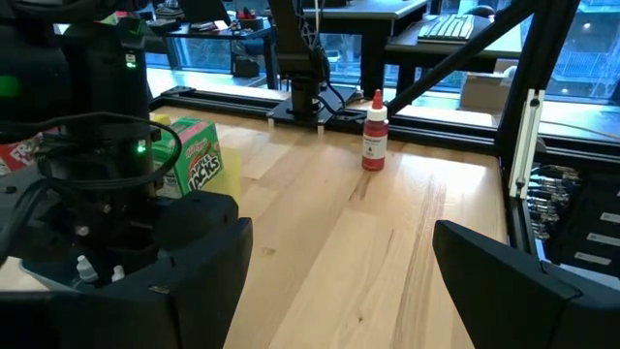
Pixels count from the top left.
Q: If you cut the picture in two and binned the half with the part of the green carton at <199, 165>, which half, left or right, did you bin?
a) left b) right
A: a
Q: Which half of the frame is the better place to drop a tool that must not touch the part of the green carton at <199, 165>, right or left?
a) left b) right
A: b
